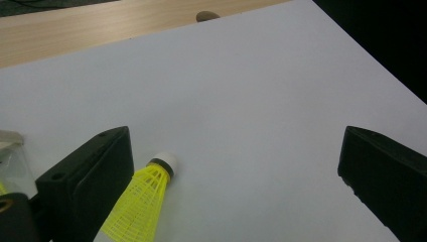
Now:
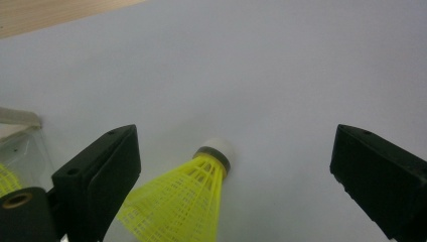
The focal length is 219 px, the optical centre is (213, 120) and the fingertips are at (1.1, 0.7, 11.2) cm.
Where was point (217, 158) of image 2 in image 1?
[164, 168]
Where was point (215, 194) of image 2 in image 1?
[159, 193]
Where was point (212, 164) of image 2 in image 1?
[159, 171]
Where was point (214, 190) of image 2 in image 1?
[158, 190]
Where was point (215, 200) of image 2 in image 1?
[159, 200]
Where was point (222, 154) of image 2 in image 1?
[167, 164]
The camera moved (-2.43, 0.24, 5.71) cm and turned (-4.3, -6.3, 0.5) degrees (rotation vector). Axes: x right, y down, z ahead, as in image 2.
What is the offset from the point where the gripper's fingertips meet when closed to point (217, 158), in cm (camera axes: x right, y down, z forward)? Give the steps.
Match in image 1: (164, 168)
Lens distortion: small
Corrected for the turn = (164, 168) rotated by (4.3, 6.3, -0.5) degrees = (190, 151)
Parallax in x = 190 - 217 = -27 px
Pixels from centre = 190 - 213 = -23 px
Depth = (focal length * move right - pixels from centre * move ahead) / parallax = (219 * (-2.43) - (-23) * 5.71) / (-27) = (-532.17 - (-131.33)) / (-27) = -400.84 / (-27) = 14.8 cm
Right of the camera = (x - centre x) * depth / focal length = (217 - 213) * 14.8 / 219 = 0.3 cm
Down from the camera = (y - centre y) * depth / focal length = (158 - 120) * 14.8 / 219 = 2.6 cm
Offset = (right, down, depth) - fingertips = (0.3, 2.6, 14.8) - (1.1, 0.7, 11.2) = (-0.8, 1.9, 3.6) cm
Would closing now pinch that exact spot? no
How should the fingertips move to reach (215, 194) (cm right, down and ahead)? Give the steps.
Match in image 1: (159, 193)
Lens distortion: small
Corrected for the turn = (159, 193) rotated by (4.3, 6.3, -0.5) degrees = (185, 174)
Parallax in x = 185 - 215 = -30 px
Pixels from centre = 185 - 213 = -28 px
Depth = (focal length * move right - pixels from centre * move ahead) / parallax = (219 * (-2.43) - (-28) * 5.71) / (-30) = (-532.17 - (-159.88)) / (-30) = -372.29 / (-30) = 12.4 cm
Right of the camera = (x - centre x) * depth / focal length = (215 - 213) * 12.4 / 219 = 0.1 cm
Down from the camera = (y - centre y) * depth / focal length = (194 - 120) * 12.4 / 219 = 4.2 cm
Offset = (right, down, depth) - fingertips = (0.1, 4.2, 12.4) - (1.1, 0.7, 11.2) = (-1.0, 3.5, 1.2) cm
Would closing now pinch that exact spot? no
